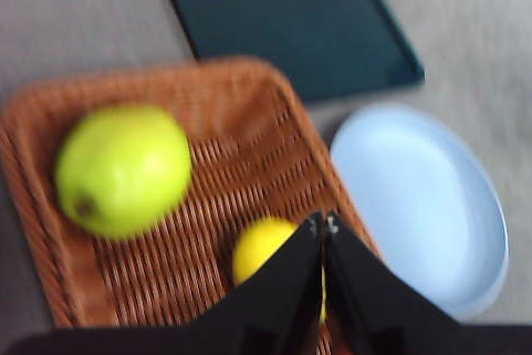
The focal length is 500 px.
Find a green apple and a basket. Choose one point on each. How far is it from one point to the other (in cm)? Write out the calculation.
Green apple: at (122, 168), depth: about 27.9 cm
Basket: at (262, 163), depth: about 39.9 cm
Offset across the image: about 6.3 cm
Depth offset = 39.9 - 27.9 = 12.0 cm
Distance = sqrt(offset across the image^2 + depth offset^2) = sqrt(6.3^2 + 12.0^2) = 13.6 cm
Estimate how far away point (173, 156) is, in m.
0.303
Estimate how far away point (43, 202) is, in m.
0.264
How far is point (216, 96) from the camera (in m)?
0.381
